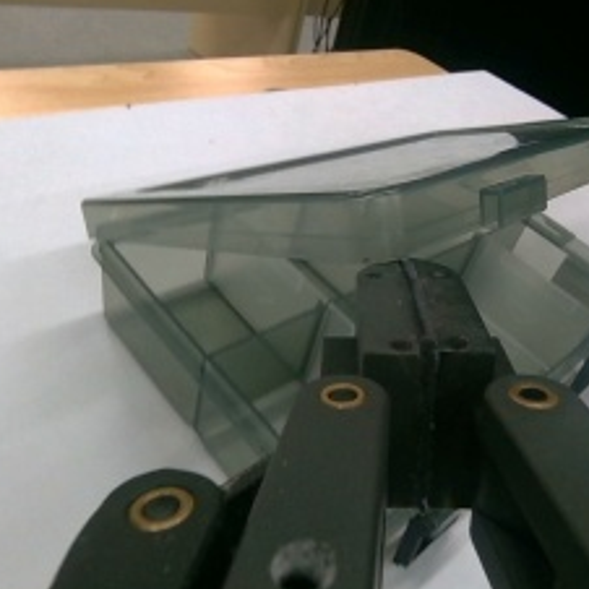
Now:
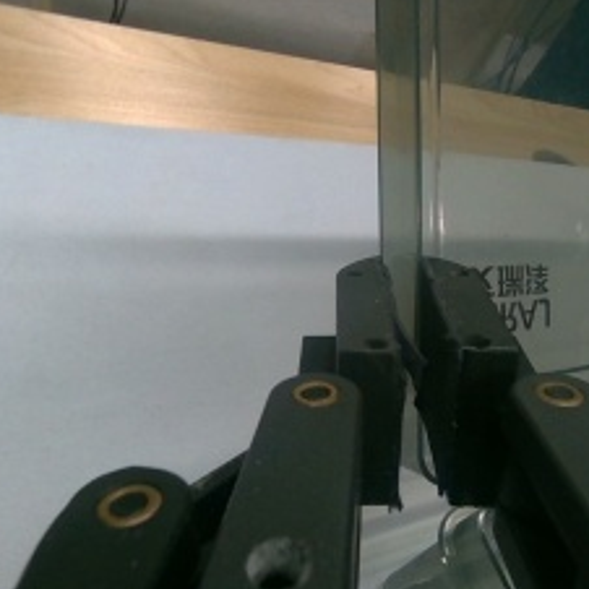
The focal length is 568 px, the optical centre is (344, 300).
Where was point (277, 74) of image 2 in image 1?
[30, 82]
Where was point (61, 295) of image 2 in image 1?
out of view
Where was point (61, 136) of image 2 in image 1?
out of view
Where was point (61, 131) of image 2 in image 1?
out of view
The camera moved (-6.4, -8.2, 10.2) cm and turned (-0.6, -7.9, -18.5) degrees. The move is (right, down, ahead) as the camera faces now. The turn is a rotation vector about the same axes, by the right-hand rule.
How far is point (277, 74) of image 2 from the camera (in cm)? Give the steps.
In image 1: (30, 82)
Lens distortion: small
With the camera's turn undone = (30, 82) rotated by (0.6, 7.9, 18.5) degrees = (203, 15)
Parallax in x = 203 - 277 = -74 px
Pixels from centre = 203 - 344 = -141 px
Depth = (focal length * move right - pixels from centre * move ahead) / parallax = (568 * (-6.4) - (-141) * 10.2) / (-74) = (-3635.2 - (-1438.2)) / (-74) = -2197 / (-74) = 29.7 cm
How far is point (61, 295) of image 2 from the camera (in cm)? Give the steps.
In image 1: out of view, so can't triangulate
Estimated depth ≈ 13.7 cm
